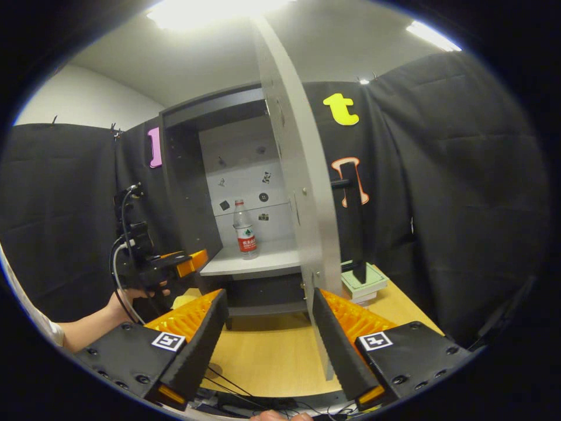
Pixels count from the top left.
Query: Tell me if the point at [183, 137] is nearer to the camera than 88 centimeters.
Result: yep
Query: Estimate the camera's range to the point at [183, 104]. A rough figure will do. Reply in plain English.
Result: It's roughly 47 centimeters from the lens.
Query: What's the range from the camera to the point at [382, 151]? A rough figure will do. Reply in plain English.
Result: Roughly 95 centimeters.
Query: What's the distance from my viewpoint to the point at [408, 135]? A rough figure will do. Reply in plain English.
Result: The point at [408, 135] sits about 81 centimeters away.
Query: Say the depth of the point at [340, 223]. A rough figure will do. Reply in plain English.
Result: It's 100 centimeters away.
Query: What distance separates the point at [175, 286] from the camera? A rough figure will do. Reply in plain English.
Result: The depth is 103 centimeters.
